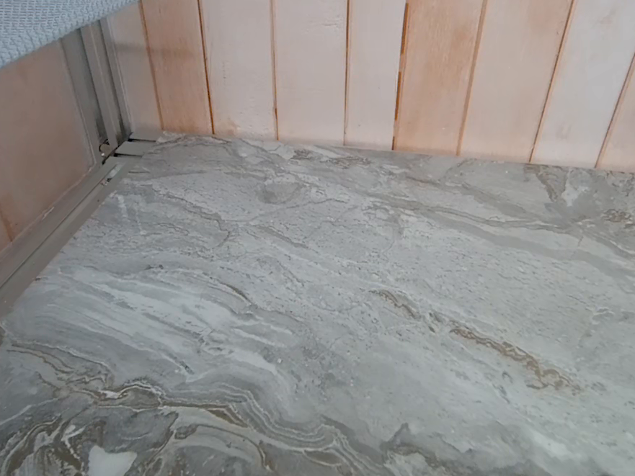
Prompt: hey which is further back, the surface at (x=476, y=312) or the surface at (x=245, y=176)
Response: The surface at (x=245, y=176).

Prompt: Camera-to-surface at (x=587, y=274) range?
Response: Around 31.2 cm.

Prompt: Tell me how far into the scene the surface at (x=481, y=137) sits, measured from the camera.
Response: Around 46.9 cm.

